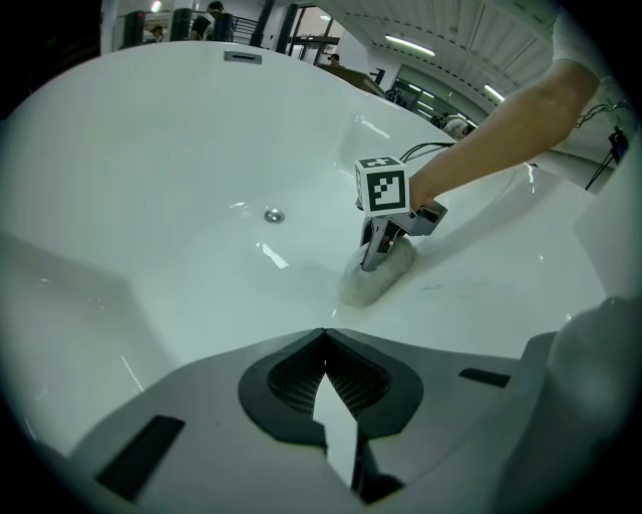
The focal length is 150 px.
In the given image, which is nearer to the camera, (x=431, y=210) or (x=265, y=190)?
(x=431, y=210)

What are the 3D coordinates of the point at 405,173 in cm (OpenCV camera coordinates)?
(11.0, -11.0, 17.0)

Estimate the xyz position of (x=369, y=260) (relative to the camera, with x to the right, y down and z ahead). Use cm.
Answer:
(8.7, 0.7, 26.8)

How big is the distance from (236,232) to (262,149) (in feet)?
0.928

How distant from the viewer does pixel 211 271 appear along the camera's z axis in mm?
301

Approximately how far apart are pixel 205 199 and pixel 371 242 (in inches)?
17.17

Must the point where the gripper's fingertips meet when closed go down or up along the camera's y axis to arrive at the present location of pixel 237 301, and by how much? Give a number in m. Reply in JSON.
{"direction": "down", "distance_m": 0.042}

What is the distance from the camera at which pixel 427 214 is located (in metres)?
0.225

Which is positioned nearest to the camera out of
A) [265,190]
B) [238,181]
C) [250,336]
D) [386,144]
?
[250,336]

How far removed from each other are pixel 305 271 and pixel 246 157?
1.261ft

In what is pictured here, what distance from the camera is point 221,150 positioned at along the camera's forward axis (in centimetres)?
30.5

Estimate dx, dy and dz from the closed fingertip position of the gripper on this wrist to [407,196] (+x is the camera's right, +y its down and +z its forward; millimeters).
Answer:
(111, -137, 75)

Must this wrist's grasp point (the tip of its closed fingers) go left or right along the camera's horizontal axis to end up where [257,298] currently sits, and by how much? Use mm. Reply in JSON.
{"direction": "left", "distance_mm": 147}

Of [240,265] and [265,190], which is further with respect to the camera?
[265,190]

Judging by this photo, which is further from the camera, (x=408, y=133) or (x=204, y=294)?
(x=408, y=133)

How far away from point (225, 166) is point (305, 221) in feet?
0.955

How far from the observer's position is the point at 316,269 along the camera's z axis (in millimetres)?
394

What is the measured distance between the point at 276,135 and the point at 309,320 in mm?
568

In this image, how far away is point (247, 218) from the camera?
0.417 meters

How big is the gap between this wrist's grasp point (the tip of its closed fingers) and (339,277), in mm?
294

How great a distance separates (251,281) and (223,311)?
89mm

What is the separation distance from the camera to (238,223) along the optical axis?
39.8 cm

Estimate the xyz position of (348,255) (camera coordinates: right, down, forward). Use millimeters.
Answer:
(81, -3, 455)

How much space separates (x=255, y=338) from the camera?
260mm

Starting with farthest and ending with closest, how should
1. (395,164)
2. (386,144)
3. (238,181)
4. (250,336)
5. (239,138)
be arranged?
(386,144)
(238,181)
(239,138)
(250,336)
(395,164)

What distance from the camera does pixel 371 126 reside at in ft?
2.093

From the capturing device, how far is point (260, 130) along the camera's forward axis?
0.359 meters
